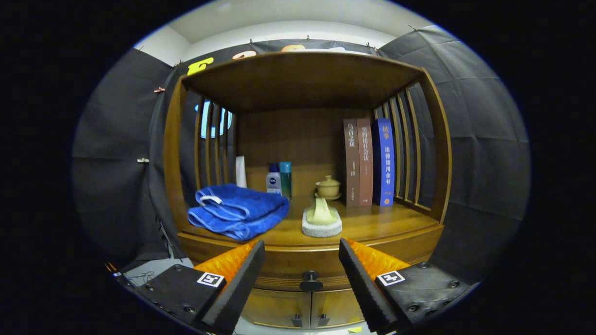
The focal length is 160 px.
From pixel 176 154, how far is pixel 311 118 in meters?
0.460

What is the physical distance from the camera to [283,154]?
0.568 metres

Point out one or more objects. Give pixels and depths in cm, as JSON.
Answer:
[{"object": "small lidded tea cup", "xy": [327, 188], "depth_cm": 47.0}, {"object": "folded blue towel", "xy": [239, 210], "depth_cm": 27.0}, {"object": "wooden cabinet", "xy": [304, 140], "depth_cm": 56.4}, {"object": "countertop", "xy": [377, 223], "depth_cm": 27.2}, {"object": "closed drawer", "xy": [300, 264], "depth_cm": 21.6}, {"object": "white tube", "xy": [240, 172], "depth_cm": 49.3}]

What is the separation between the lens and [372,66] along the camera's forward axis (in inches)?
9.54

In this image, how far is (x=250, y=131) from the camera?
57.0 cm

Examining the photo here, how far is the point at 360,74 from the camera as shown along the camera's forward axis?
0.949 feet

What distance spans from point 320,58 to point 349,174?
12.82 inches

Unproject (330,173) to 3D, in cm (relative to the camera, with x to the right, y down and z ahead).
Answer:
(11.5, 2.3, 56.1)

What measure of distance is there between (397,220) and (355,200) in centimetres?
14.3

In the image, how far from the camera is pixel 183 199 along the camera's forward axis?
26.5 cm

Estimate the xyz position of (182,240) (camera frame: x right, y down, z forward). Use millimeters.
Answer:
(-237, 164, 223)

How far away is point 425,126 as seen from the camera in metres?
0.671

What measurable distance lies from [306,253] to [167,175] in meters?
0.303

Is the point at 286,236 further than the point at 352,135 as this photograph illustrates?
No

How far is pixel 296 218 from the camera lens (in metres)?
0.342

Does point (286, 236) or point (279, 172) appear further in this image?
point (279, 172)

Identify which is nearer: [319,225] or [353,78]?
[319,225]

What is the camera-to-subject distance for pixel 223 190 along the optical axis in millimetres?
345
